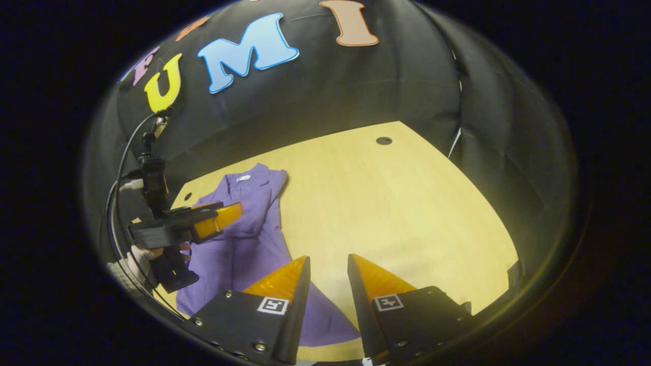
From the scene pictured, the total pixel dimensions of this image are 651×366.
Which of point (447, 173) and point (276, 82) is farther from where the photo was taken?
point (276, 82)

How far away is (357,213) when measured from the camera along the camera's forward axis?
332 millimetres

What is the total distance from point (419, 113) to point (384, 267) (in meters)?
0.64

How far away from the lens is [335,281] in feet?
0.76

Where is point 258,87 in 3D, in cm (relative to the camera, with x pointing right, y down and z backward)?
(-23.6, -39.2, -43.1)

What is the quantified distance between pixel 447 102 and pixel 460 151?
0.26 m

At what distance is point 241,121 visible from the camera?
0.52m

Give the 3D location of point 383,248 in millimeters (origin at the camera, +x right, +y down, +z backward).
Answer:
(101, 124, -257)

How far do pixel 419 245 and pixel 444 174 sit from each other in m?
0.23

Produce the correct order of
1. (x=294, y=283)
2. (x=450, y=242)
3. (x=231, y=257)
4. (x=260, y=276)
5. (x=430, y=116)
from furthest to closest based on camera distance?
(x=430, y=116)
(x=231, y=257)
(x=260, y=276)
(x=450, y=242)
(x=294, y=283)

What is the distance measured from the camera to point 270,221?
33.9 cm

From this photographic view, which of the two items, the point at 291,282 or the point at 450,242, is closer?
the point at 291,282

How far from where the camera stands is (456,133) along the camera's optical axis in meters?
0.54

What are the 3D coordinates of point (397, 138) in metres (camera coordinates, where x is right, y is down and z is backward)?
(0.246, -0.192, -0.507)

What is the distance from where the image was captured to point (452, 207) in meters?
0.27

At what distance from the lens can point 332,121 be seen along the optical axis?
0.59 metres

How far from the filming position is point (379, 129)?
58.3 cm

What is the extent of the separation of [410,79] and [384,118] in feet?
0.76

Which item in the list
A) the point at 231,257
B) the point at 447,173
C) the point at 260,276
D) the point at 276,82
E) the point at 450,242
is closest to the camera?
the point at 450,242

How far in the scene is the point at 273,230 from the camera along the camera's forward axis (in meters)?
0.32

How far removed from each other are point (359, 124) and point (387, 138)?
0.483 feet

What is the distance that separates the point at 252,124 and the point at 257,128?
27mm

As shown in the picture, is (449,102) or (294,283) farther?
(449,102)
